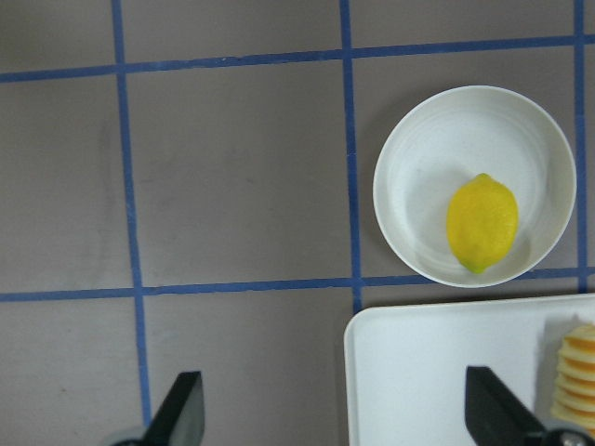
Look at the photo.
Input: What depth would a depth sensor at the camera report for pixel (52, 227) in cm? Tell me briefly.
Output: Depth: 46.5 centimeters.
Input: Calculate the distance from pixel (149, 73) to pixel (46, 45). Use cm. Tell me briefly.
Output: Looks like 11.0 centimeters.
Input: Please tell me the depth of pixel (9, 244) as seen from the camera. Use cm. Tell me briefly.
Output: About 46.9 centimeters.
